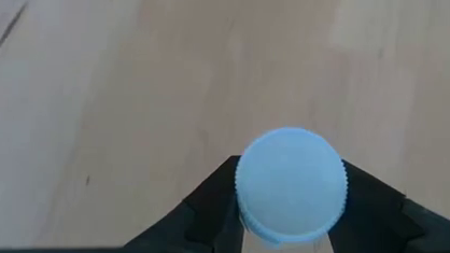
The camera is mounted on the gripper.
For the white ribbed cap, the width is 1.0 inches.
